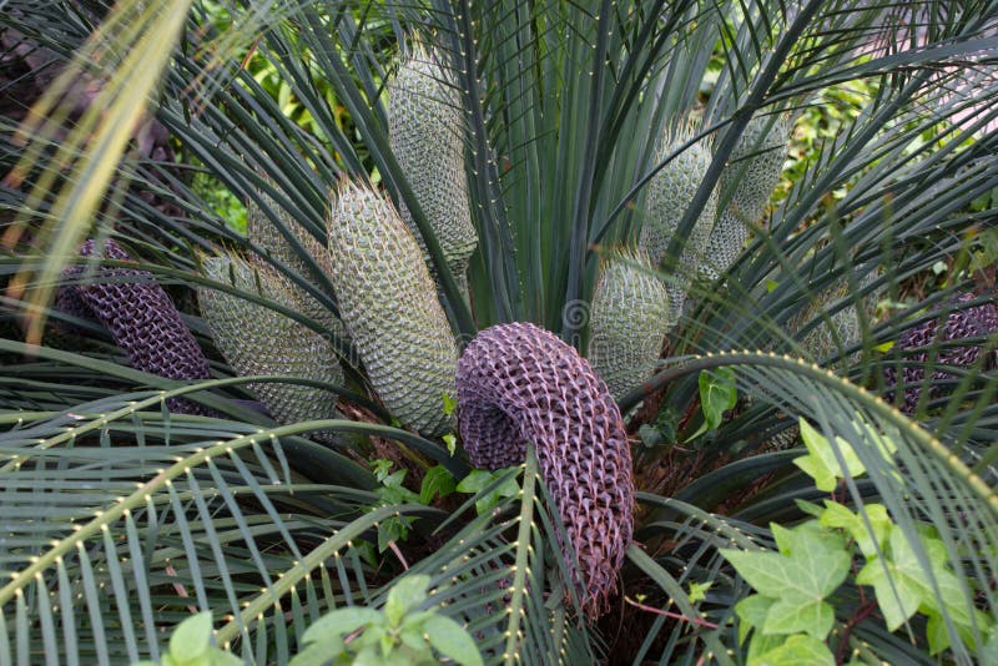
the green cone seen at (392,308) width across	3.7 inches
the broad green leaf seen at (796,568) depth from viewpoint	43.5 inches
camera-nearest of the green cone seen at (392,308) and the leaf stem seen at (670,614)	the leaf stem
